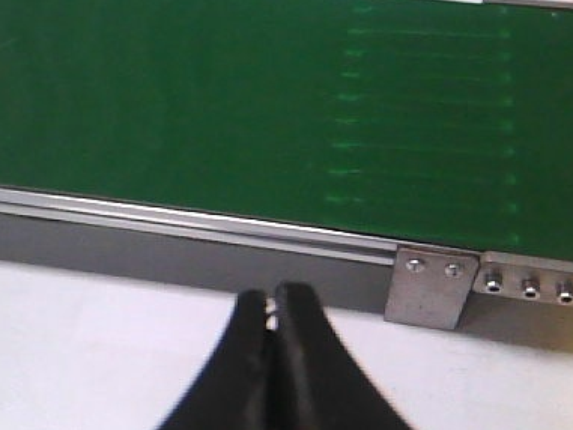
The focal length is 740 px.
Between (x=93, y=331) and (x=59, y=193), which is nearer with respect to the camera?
(x=59, y=193)

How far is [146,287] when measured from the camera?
0.373 metres

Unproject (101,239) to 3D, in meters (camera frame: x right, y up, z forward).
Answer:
(-0.085, -0.011, 0.341)

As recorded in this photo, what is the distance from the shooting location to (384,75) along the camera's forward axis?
13.90 inches

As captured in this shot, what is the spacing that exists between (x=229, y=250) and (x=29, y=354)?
0.111 metres

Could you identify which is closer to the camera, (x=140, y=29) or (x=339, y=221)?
(x=339, y=221)

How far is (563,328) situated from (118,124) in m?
0.228

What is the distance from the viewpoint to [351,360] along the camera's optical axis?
92 mm

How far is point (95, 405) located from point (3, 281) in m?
0.083

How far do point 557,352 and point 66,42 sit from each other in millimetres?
278

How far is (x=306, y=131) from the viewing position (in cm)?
33.5

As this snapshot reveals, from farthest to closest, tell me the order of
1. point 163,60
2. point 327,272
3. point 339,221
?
point 163,60 > point 327,272 > point 339,221

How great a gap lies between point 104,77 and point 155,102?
3.1 cm

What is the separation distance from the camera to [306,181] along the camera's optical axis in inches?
12.63

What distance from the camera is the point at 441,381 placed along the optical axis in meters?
0.346

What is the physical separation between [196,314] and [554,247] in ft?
0.549

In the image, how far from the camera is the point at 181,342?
1.175 ft

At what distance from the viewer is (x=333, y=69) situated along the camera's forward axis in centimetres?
35.5

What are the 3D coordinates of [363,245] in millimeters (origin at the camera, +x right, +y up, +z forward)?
(32, -13, 310)

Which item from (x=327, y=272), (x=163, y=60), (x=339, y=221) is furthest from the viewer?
(x=163, y=60)

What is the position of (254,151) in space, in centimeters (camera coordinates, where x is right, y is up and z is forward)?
(-1.4, 2.9, 33.0)

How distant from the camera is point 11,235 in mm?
352

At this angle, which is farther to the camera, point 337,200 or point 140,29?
point 140,29
